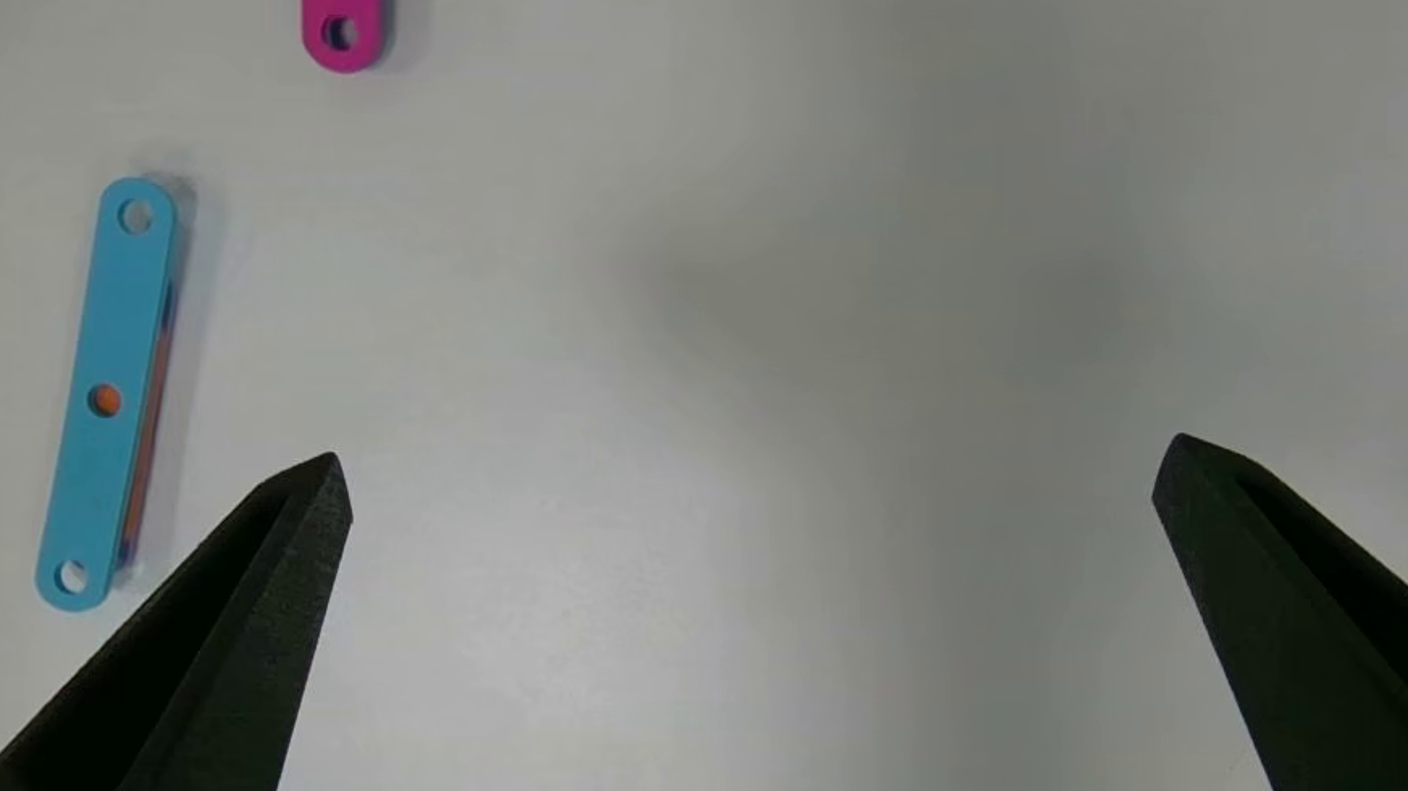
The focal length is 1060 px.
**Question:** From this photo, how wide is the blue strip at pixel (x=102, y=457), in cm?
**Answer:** 2.1 centimeters

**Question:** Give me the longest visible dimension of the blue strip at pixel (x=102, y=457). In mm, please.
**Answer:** 118 millimeters

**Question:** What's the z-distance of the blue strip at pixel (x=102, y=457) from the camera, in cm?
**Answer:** 28.6 centimeters

